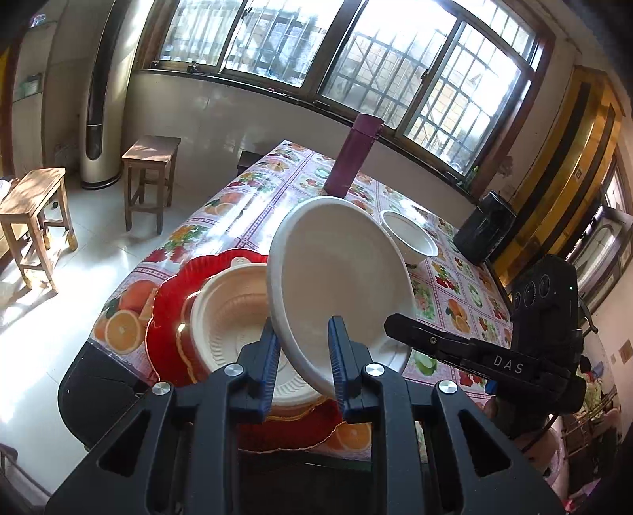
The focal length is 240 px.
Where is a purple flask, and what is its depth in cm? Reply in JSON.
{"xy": [363, 133], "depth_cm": 48.7}
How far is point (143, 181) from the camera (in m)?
1.276
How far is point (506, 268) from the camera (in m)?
1.257
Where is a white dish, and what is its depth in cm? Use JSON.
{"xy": [229, 311], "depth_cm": 21.3}
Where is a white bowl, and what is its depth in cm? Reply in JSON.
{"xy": [412, 233], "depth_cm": 53.4}
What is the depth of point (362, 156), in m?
0.532
